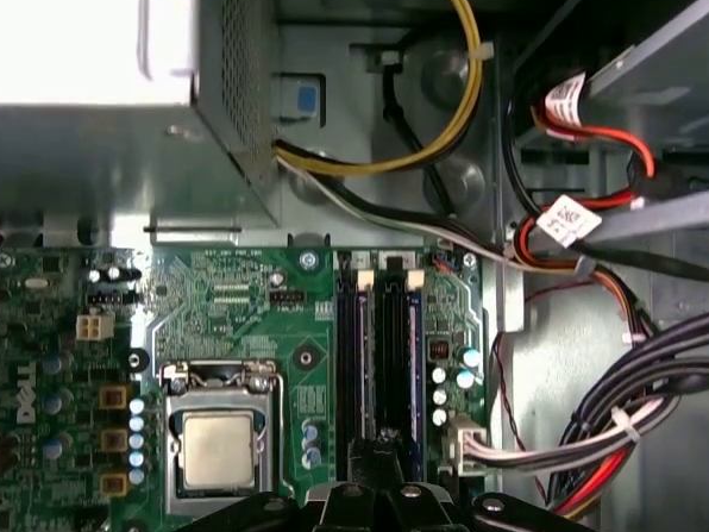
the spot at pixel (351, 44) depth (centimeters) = 22.8
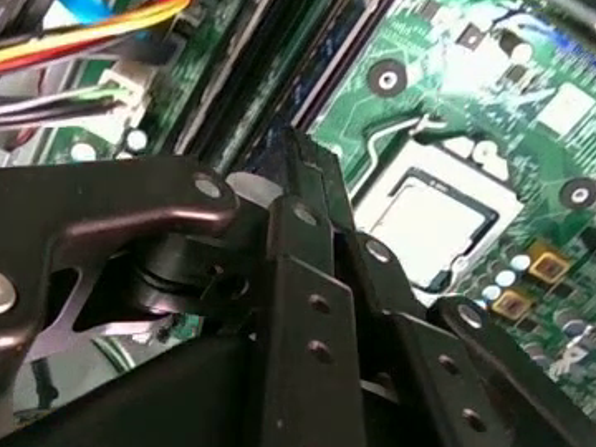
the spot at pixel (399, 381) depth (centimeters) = 9.7
